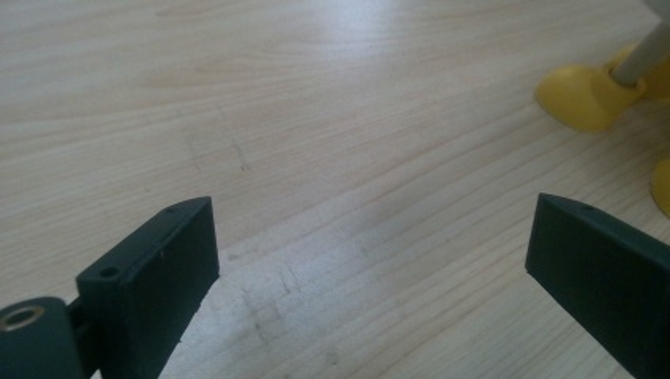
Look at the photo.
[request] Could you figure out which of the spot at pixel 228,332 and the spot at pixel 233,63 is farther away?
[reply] The spot at pixel 233,63.
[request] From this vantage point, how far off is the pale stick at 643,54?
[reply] 16.6 cm.
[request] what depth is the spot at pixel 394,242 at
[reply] 15.7 cm.
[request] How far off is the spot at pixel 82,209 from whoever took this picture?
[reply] 15.0 cm.
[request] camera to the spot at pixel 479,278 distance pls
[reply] 15.3 cm.
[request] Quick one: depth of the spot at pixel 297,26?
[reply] 21.9 cm.
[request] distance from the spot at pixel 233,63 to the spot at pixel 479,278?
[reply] 17.4 cm.
